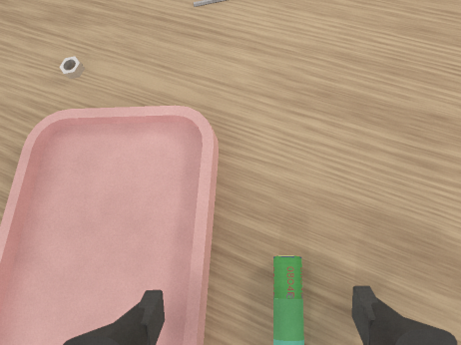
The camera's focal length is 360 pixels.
<question>State the gripper-frame displacement from the fingertips to the nut.</question>
<answer>left: 131 mm, up: 114 mm, forward: 105 mm</answer>
<question>How far does the hand have to reach forward to get level with the tray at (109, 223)?</question>
<answer>around 40 mm</answer>
<question>The battery: nearer than 40 mm to the end effector's fingertips?</question>
<answer>yes</answer>
<question>What lateral and vertical jog brings the TCP onto the line toward the tray?</question>
<answer>left: 84 mm, up: 24 mm</answer>
